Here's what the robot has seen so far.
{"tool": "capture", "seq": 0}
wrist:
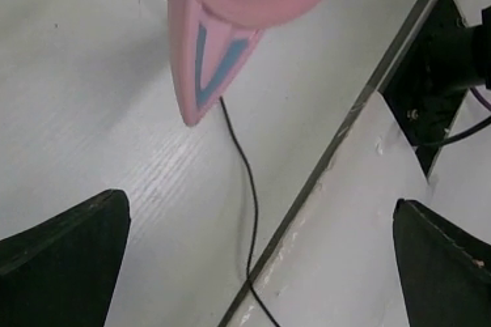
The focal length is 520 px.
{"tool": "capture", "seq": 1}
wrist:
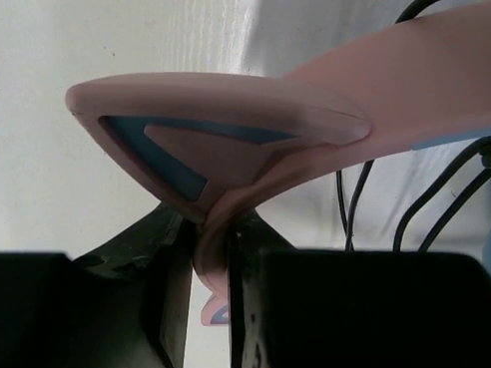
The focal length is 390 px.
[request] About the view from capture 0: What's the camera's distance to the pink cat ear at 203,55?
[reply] 20.1 cm
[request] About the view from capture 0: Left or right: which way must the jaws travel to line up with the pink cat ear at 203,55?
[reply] left
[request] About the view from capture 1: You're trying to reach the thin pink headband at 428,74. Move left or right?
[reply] right
